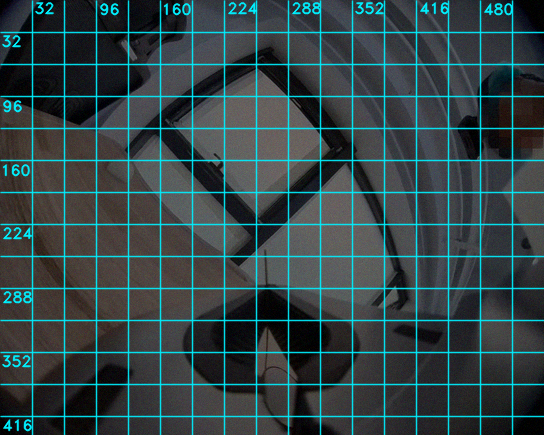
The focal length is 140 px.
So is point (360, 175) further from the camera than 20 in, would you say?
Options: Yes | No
Yes
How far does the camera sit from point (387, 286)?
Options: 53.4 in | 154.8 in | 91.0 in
53.4 in
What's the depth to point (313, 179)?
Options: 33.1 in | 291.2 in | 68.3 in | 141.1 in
33.1 in
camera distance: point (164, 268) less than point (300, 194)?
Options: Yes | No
Yes
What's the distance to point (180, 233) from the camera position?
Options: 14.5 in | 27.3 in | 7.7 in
14.5 in
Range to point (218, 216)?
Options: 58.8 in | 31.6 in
31.6 in
